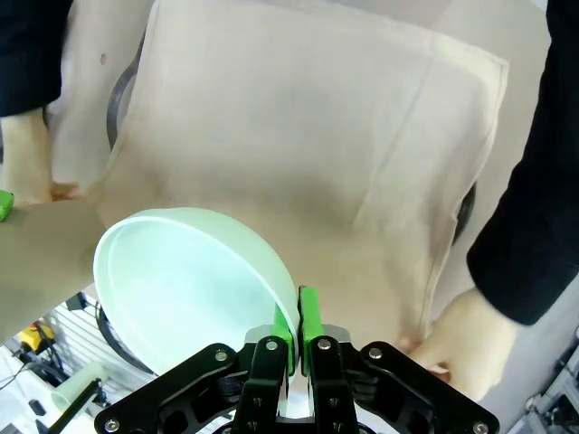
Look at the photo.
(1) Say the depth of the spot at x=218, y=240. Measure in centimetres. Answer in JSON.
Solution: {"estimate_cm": 11.0}
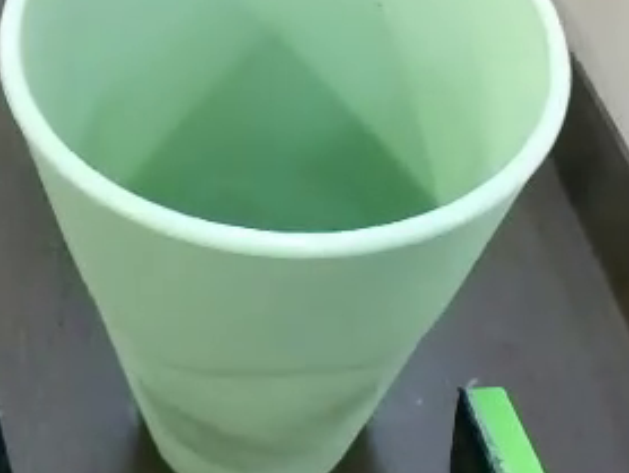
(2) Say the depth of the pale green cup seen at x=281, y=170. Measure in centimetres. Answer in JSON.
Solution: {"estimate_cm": 20.7}
